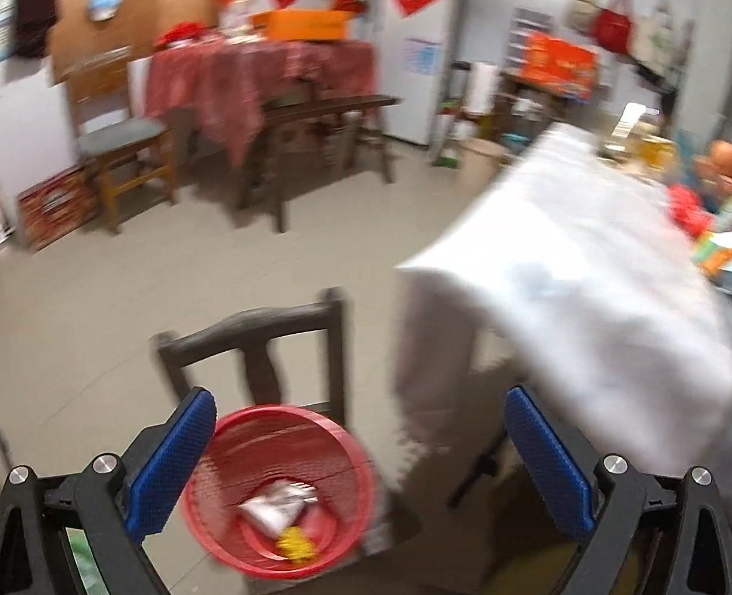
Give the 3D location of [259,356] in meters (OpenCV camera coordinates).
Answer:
(-0.137, 0.076, 0.438)

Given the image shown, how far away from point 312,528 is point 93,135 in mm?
1746

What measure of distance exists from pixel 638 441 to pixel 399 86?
8.742 ft

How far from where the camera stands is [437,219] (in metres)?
1.676

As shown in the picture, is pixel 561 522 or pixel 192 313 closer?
pixel 561 522

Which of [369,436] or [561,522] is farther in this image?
[369,436]

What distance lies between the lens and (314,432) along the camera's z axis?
41.1 cm

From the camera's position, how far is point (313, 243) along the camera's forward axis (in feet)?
4.650

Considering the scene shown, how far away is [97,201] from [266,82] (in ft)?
3.570

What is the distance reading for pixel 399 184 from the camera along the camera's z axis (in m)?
1.922

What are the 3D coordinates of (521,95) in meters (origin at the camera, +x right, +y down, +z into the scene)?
(0.980, -1.255, 1.816)

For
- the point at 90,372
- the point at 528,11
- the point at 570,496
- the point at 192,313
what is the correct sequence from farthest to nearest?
1. the point at 528,11
2. the point at 192,313
3. the point at 90,372
4. the point at 570,496

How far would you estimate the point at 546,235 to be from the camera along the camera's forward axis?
212mm

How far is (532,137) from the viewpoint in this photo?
1.852 m

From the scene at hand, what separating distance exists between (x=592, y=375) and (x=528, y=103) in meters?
2.137

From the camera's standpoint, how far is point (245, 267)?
1260 millimetres

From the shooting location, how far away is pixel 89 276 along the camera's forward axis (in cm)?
111.2

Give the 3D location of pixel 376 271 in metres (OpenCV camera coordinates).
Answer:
(0.040, -0.098, 1.330)

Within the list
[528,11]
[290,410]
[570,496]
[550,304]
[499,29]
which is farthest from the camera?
[499,29]

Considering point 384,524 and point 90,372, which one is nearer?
point 384,524

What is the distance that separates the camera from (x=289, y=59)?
3.773 feet

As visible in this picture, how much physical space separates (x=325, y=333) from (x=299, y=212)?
4.027 ft

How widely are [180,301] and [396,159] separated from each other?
1.666m
